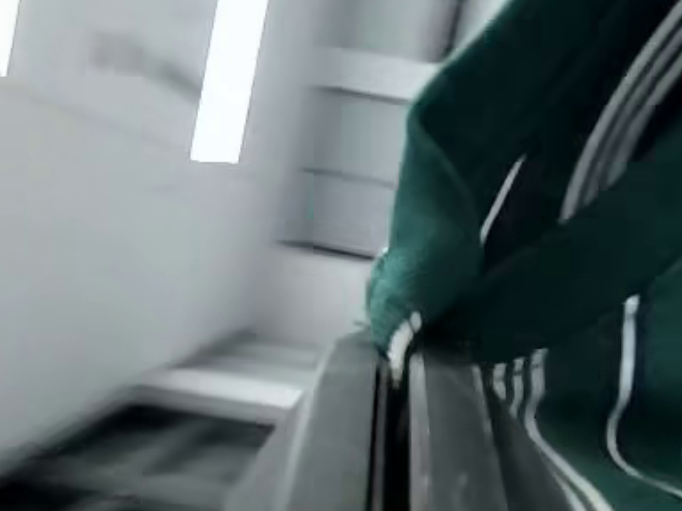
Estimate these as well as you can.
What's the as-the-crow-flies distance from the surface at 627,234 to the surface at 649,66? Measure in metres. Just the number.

0.034

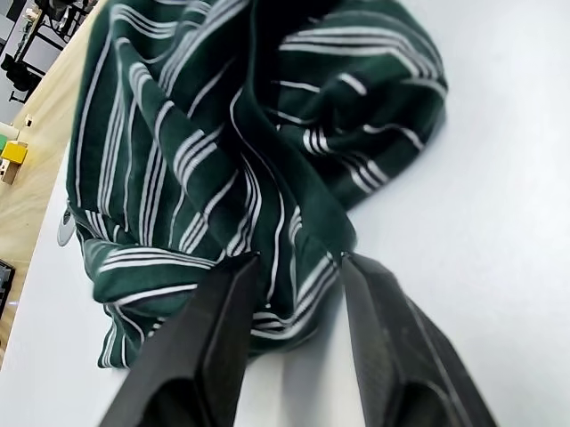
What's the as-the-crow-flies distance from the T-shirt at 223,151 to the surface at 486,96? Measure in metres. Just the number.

0.101

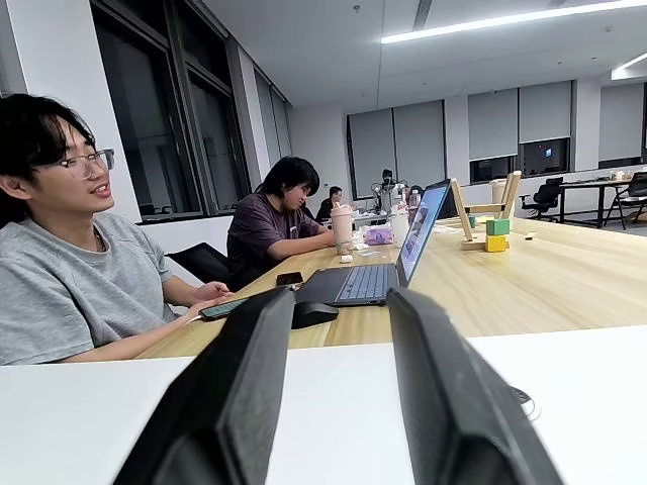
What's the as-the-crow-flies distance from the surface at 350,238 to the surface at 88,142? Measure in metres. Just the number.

0.702

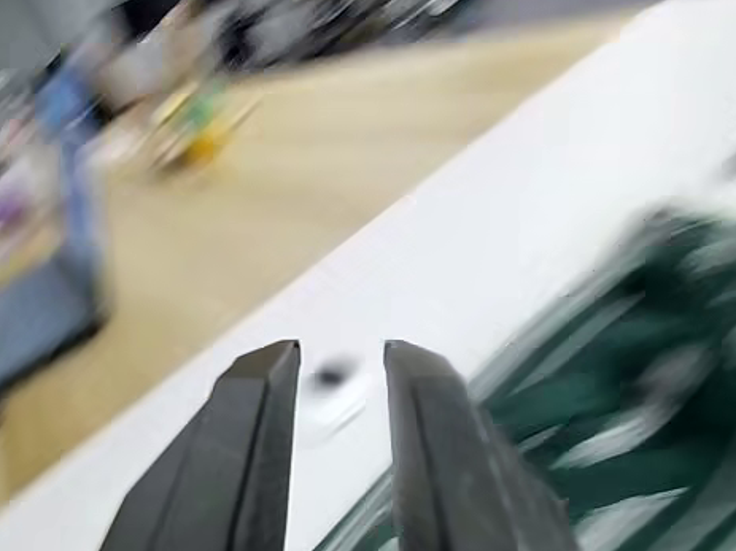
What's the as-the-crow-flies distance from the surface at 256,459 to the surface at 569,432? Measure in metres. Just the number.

0.173

